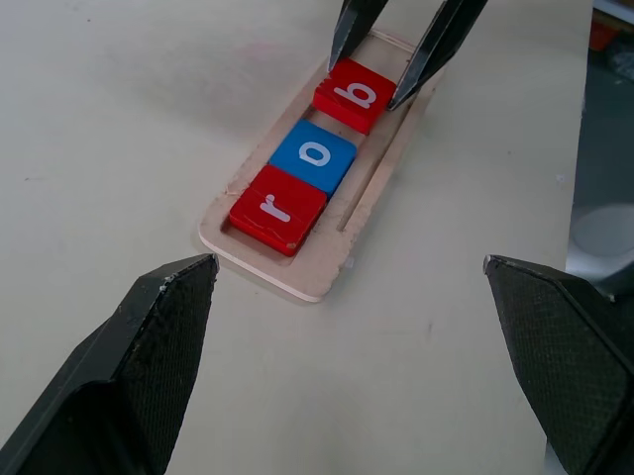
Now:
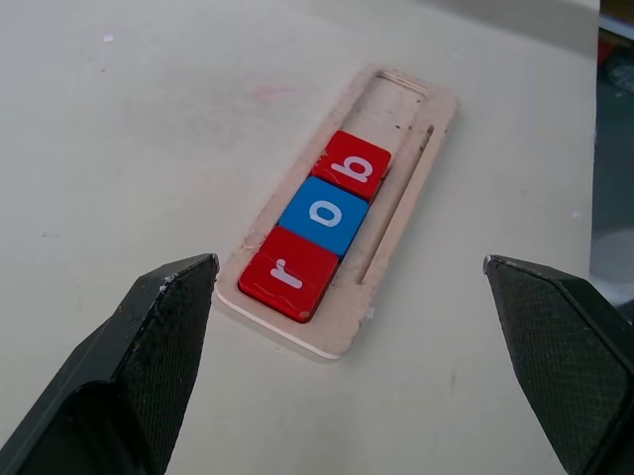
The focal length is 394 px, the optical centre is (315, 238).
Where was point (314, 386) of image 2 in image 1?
[293, 325]
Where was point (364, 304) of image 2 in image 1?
[344, 250]
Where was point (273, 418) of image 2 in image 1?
[252, 353]
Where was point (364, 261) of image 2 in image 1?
[346, 210]
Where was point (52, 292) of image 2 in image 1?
[36, 228]
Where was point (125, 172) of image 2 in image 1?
[110, 117]
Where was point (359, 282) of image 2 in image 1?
[340, 229]
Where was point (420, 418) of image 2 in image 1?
[396, 358]
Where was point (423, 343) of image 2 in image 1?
[402, 290]
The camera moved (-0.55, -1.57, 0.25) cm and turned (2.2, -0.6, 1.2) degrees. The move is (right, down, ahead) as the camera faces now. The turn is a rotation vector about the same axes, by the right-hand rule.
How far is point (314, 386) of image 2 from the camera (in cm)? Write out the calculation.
In image 1: (293, 325)
Lens distortion: small
With the camera's turn undone = (293, 325) rotated by (-2.2, 0.6, -1.2) degrees = (299, 341)
Shift in y = 341 - 386 = -45 px
Pixels from centre = 341 - 238 = 103 px
Depth = (focal length * move down - pixels from centre * move ahead) / shift = (394 * (-1.57) - 103 * 0.25) / (-45) = (-618.58 - 25.75) / (-45) = -644.33 / (-45) = 14.3 cm
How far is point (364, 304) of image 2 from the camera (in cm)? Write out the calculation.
In image 1: (344, 250)
Lens distortion: small
With the camera's turn undone = (344, 250) rotated by (-2.2, 0.6, -1.2) degrees = (349, 265)
Shift in y = 265 - 304 = -39 px
Pixels from centre = 265 - 238 = 27 px
Depth = (focal length * move down - pixels from centre * move ahead) / shift = (394 * (-1.57) - 27 * 0.25) / (-39) = (-618.58 - 6.75) / (-39) = -625.33 / (-39) = 16.0 cm
